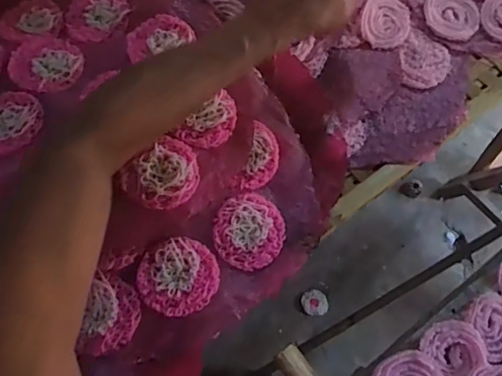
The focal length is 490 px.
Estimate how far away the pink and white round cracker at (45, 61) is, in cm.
55.1
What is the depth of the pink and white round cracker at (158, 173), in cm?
50.5
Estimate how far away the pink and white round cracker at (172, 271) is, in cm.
50.0
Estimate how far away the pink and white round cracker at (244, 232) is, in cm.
52.9
